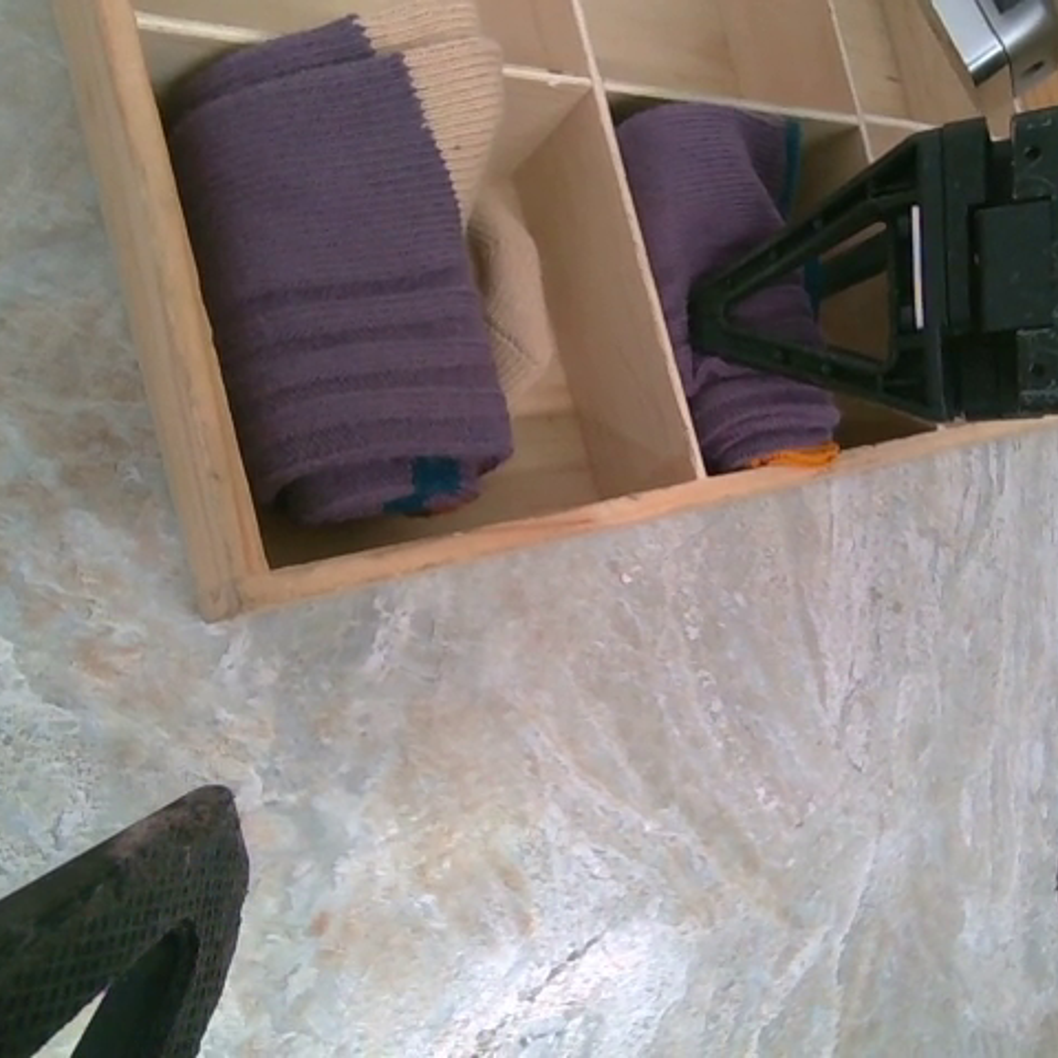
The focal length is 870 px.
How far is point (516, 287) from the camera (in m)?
0.224
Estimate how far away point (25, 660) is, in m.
0.178
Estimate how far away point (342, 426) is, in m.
0.182
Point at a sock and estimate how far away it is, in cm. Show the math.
Pixel: (501, 243)
Edge pixels: (491, 189), (532, 385)
Size in the image = √((532 - 491)² + (385 - 189)²) = 200 px
True size ≈ 5.3 cm
Depth = focal length · true size / size in the image = 870 · 5.3 / 200 = 23.1 cm
